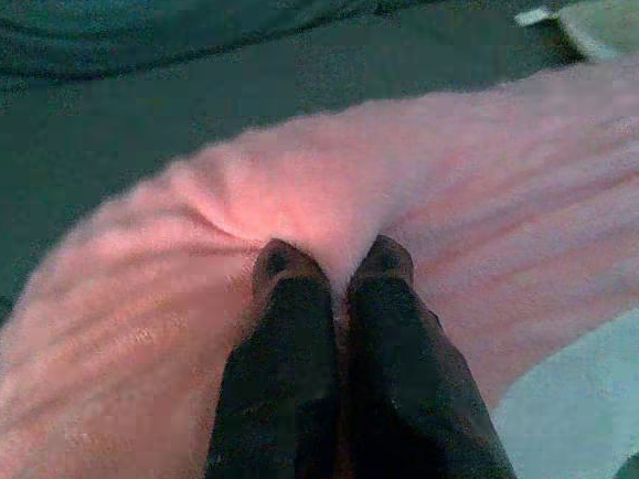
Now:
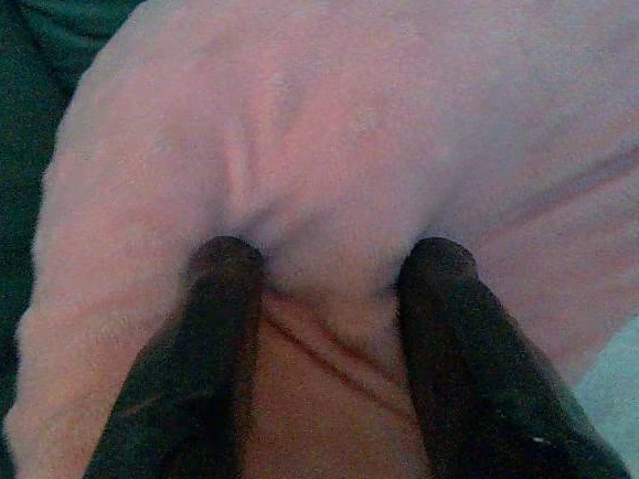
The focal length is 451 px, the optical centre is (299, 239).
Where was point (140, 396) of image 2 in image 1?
on the gripper
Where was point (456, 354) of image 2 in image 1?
on the gripper
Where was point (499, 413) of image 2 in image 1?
on the gripper
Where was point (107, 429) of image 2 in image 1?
on the gripper
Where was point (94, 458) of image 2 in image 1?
on the gripper
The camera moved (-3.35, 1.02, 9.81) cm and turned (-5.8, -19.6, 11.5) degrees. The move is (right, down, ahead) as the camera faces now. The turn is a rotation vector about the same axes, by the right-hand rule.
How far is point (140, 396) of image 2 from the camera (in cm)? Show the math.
Same point in image 1: it moves with the camera, so can't triangulate
Depth by eye ≈ 6.0 cm
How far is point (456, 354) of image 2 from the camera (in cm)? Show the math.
Same point in image 1: it moves with the camera, so can't triangulate
Depth by eye ≈ 6.6 cm
